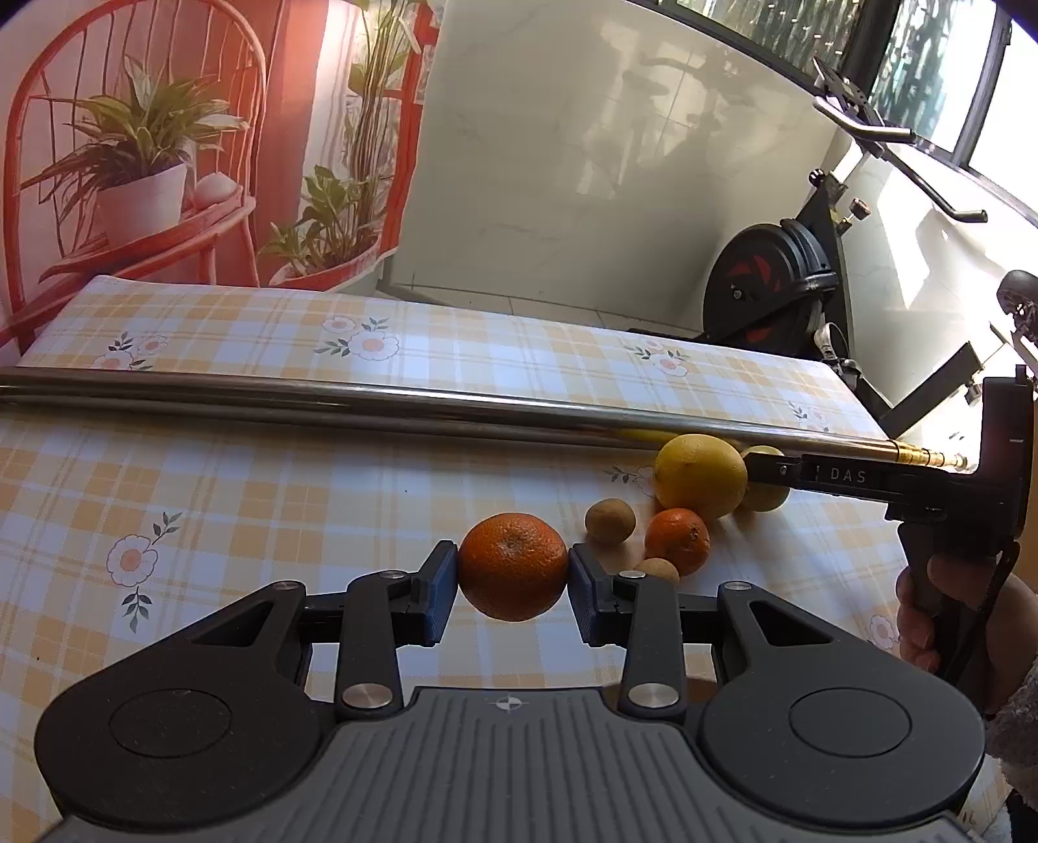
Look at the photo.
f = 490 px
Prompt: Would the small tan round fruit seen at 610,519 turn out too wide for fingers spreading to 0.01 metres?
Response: yes

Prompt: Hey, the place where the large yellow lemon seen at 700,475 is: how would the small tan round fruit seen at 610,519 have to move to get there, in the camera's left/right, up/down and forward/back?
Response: right 0.057 metres, up 0.023 metres, forward 0.009 metres

